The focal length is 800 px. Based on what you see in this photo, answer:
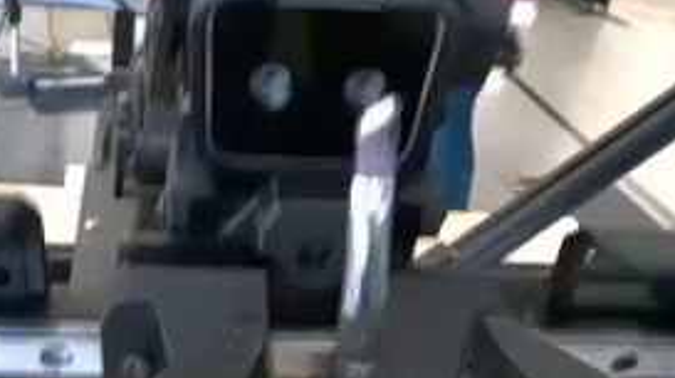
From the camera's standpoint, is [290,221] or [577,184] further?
[577,184]

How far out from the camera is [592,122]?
3483 millimetres

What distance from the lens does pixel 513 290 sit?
0.531 feet

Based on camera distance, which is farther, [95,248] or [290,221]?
[95,248]

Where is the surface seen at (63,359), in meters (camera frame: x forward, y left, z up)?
(0.161, 0.056, -0.035)

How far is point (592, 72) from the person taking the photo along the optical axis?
13.677 feet

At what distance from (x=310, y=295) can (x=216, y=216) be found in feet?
0.085

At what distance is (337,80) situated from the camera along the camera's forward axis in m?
0.155

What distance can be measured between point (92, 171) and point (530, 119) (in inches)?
125.79

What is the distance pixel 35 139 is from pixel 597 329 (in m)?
2.319

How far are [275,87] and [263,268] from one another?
3.6 cm

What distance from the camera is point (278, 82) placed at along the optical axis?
6.05 inches

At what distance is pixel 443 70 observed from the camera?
0.156 m

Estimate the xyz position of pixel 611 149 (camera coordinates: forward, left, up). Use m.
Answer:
(0.482, -0.162, 0.023)

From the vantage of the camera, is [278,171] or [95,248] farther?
[95,248]

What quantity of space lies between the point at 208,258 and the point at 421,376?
50mm

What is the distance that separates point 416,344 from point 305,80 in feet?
0.176

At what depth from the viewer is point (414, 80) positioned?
15.7 cm

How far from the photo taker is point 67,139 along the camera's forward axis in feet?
7.686

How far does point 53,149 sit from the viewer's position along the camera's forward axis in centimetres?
225.2

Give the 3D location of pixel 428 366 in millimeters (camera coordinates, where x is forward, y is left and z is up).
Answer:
(140, -16, -31)
